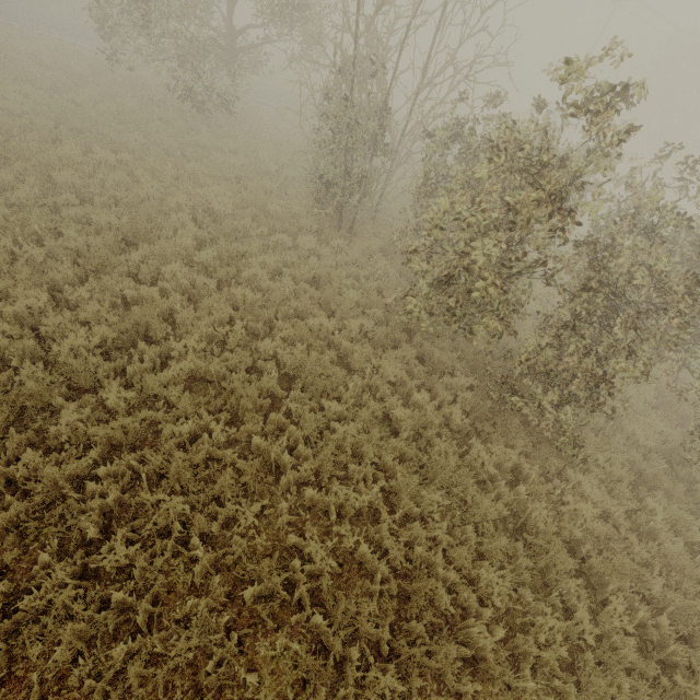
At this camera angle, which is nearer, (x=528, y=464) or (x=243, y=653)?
(x=243, y=653)

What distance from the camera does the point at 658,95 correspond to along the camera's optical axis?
29.5 meters

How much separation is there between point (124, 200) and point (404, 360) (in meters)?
7.94

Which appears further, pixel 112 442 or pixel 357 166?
pixel 357 166

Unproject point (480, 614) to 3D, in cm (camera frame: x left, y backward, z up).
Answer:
(-165, -441, -333)

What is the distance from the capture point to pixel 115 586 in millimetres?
3584

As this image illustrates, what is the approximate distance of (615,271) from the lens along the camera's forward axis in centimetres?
527

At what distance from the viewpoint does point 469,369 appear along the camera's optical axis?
7.61 metres

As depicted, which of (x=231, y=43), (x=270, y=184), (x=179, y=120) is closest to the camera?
(x=270, y=184)

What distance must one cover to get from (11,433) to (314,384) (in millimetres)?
4148

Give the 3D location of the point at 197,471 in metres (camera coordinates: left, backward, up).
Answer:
(2.13, -4.89, -1.71)

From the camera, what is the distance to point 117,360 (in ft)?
18.5

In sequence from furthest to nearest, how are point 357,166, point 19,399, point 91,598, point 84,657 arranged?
1. point 357,166
2. point 19,399
3. point 91,598
4. point 84,657

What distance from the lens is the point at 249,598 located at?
3854 millimetres

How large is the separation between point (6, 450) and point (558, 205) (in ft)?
26.0

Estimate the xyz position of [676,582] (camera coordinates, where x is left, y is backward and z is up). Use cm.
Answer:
(-497, -533, -354)

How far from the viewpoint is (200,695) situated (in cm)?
338

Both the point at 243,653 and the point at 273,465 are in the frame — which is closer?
the point at 243,653

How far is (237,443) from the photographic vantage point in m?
5.36

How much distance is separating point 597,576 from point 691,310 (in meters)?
4.23

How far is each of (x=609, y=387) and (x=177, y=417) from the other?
21.7 feet

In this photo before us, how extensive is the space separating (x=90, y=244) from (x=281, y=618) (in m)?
7.89

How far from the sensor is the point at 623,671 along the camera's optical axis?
442 centimetres
